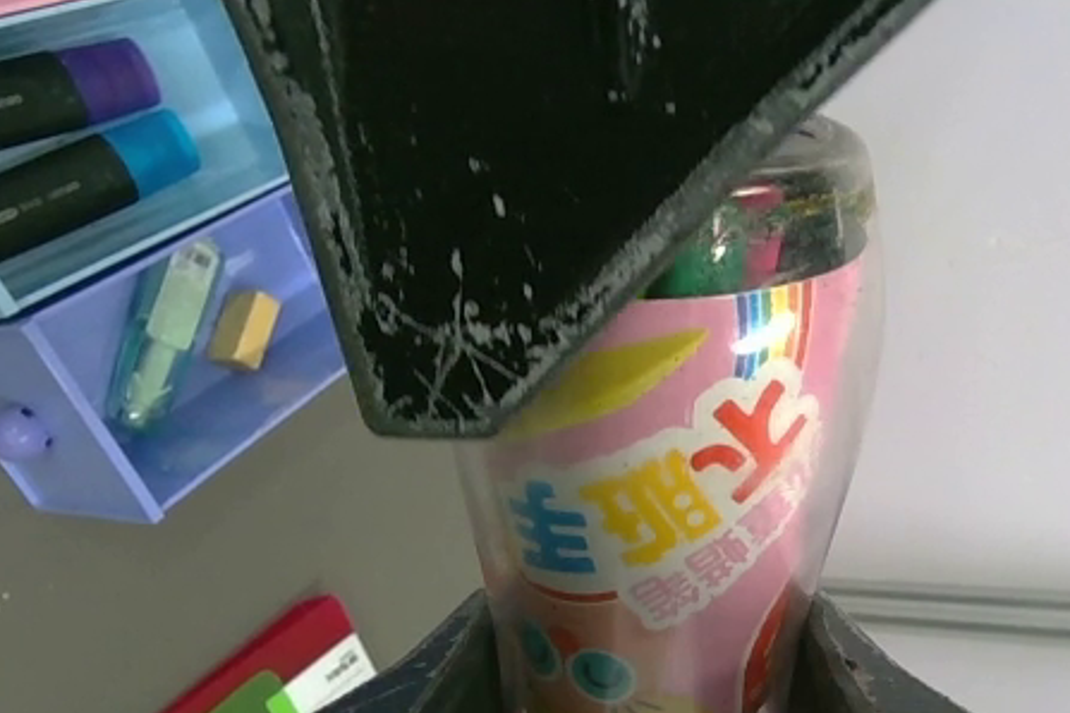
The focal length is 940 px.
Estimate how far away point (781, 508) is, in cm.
9.8
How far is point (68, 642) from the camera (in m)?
0.357
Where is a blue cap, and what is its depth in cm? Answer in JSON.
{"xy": [156, 149], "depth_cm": 36.6}
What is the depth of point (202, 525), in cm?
40.4
